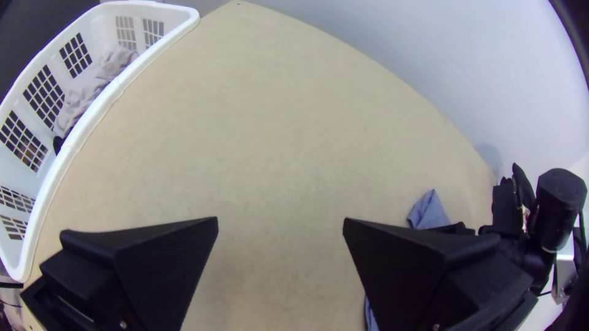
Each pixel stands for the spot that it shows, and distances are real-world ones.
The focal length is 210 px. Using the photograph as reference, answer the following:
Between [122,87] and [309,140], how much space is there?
0.860ft

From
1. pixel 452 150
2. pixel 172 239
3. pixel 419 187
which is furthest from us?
pixel 452 150

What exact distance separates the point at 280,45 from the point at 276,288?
14.24 inches

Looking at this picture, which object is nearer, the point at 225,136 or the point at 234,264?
the point at 234,264

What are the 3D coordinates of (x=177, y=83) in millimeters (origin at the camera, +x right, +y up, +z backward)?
(-136, 114, -240)

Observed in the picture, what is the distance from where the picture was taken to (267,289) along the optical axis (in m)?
0.181

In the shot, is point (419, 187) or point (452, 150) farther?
point (452, 150)

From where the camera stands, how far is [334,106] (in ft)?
0.975

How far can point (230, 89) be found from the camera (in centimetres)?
25.8

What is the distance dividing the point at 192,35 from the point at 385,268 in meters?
0.392

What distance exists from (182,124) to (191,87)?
59 mm

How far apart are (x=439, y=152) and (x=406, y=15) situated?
352 millimetres

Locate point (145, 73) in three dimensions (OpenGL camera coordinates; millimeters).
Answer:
(-191, 137, -233)

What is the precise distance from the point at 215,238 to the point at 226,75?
235 mm

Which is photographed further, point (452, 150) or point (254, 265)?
point (452, 150)

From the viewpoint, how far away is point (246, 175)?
0.722 ft

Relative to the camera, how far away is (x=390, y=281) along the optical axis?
6.2 centimetres

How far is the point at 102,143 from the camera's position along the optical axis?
18.3 cm

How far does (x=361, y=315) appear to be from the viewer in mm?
190

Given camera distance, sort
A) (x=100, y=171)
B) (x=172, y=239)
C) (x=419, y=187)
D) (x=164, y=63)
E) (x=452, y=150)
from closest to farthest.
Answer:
(x=172, y=239) < (x=100, y=171) < (x=164, y=63) < (x=419, y=187) < (x=452, y=150)

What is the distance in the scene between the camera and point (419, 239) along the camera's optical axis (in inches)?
2.15

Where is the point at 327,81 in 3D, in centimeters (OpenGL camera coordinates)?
(7.9, 14.4, -31.8)

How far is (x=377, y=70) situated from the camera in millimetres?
388
